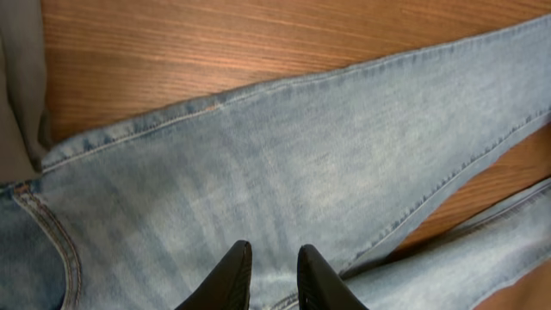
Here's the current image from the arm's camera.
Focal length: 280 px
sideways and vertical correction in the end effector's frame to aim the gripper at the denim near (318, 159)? The gripper should go 1.7 in to the right and 2.2 in down.
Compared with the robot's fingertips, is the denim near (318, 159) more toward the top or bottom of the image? The denim near (318, 159) is closer to the top edge than the robot's fingertips.
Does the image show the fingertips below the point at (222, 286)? No.
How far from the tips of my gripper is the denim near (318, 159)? Around 7.8 in to the denim near (318, 159).
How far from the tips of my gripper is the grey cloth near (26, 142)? Around 7.0 in to the grey cloth near (26, 142).
